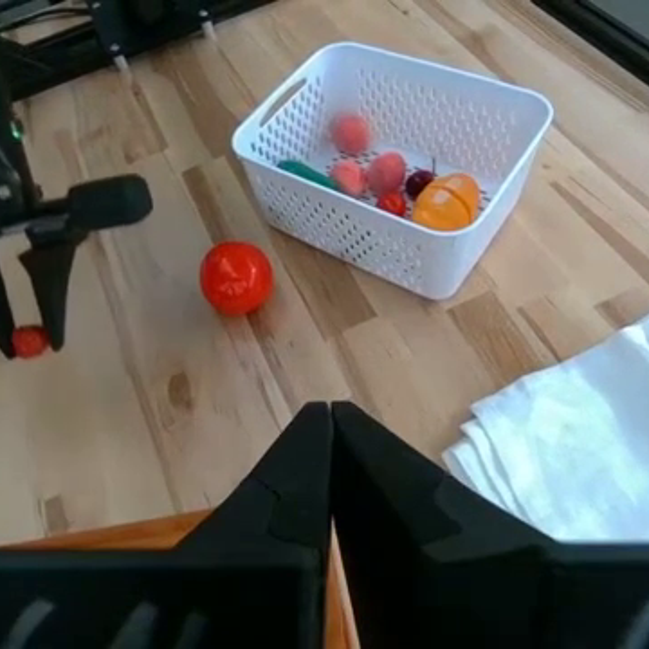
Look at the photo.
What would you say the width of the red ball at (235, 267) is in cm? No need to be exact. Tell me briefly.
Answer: About 5 centimeters, judging by the image.
